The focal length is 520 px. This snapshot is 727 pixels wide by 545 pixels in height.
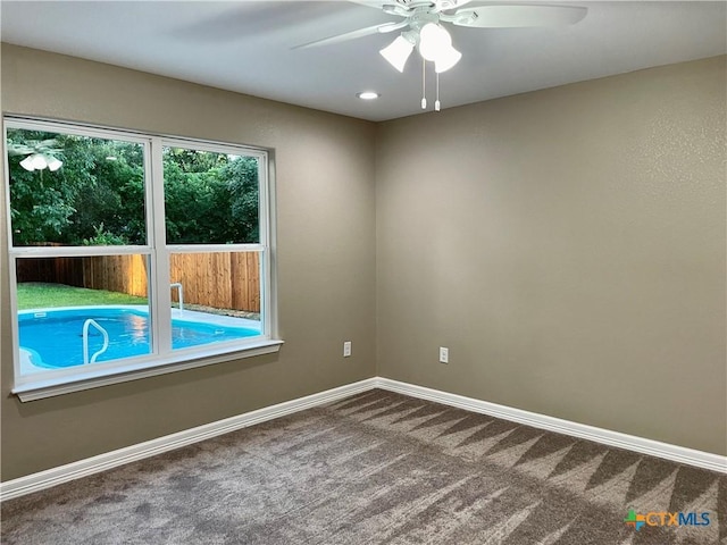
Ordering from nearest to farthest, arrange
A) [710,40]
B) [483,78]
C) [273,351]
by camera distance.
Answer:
1. [710,40]
2. [483,78]
3. [273,351]

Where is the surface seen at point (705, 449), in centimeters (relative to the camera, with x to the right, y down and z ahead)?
(199, 103, 304)

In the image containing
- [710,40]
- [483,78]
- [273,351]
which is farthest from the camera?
[273,351]

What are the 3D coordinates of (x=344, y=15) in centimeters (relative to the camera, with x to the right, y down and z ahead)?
(-8, -116, 237)

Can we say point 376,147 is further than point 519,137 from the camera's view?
Yes

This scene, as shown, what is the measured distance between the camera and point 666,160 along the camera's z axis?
10.2ft

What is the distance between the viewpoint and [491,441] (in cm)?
347

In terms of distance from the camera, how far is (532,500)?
2689 millimetres

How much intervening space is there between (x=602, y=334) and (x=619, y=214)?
2.56 feet

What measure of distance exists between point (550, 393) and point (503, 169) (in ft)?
5.35

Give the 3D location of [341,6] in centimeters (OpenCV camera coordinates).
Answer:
(-10, -116, 228)

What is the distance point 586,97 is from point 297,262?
2344 millimetres

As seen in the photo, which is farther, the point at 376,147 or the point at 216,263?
the point at 376,147

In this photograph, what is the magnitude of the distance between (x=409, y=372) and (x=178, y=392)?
6.37 ft

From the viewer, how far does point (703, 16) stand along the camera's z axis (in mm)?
2385

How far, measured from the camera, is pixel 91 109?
2.98m

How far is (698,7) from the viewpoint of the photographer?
2291 mm

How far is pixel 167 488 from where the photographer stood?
2840mm

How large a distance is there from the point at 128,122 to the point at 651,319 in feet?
11.1

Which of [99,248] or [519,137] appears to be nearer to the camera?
[99,248]

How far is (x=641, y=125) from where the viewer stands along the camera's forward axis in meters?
3.18

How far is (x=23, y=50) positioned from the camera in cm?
271

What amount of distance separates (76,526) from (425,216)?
122 inches
